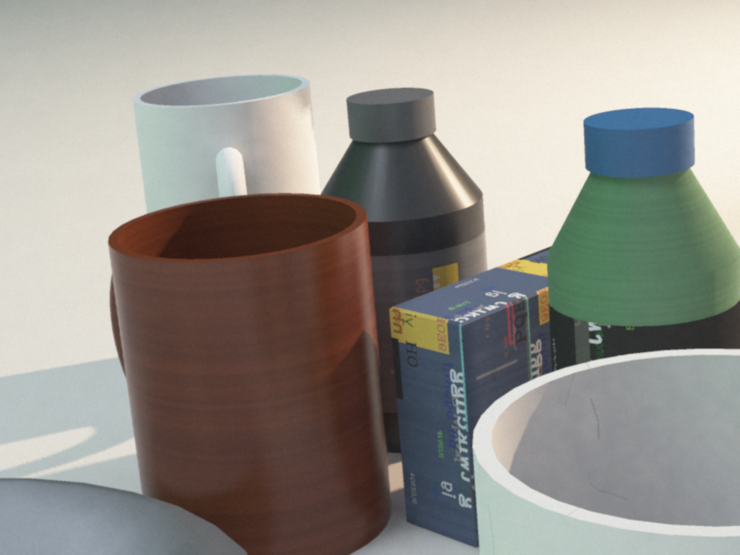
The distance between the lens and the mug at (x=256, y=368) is 42.9 cm.
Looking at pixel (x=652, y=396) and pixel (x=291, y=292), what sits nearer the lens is pixel (x=652, y=396).
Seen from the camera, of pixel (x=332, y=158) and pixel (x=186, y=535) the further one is pixel (x=332, y=158).
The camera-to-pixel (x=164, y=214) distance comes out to 48.1 cm.
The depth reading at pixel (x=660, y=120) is 41.1 cm.
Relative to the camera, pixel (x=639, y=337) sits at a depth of 40.6 cm.
